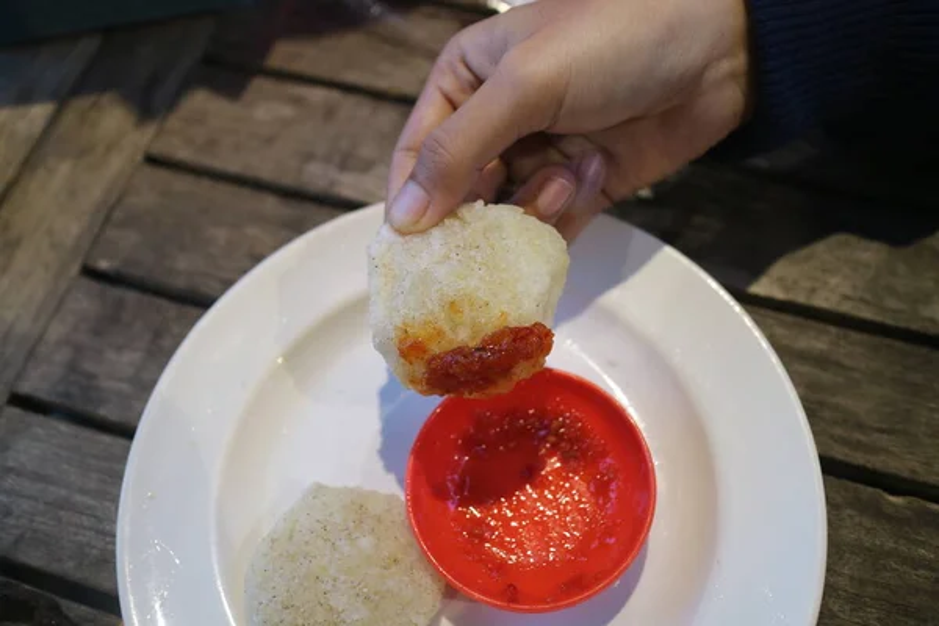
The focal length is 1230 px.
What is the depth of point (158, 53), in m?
0.509
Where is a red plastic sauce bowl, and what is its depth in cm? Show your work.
Location: (531, 492)
Endpoints: (409, 510), (653, 476)
Size in the image = sqrt((653 - 409)^2 + (510 - 476)^2) = 246 px
Actual size: about 8.0 cm
Depth = focal length * actual size / size in the image = 1230 * 8.0 / 246 = 40.0 cm
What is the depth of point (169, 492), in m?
0.399
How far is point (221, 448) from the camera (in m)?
0.409
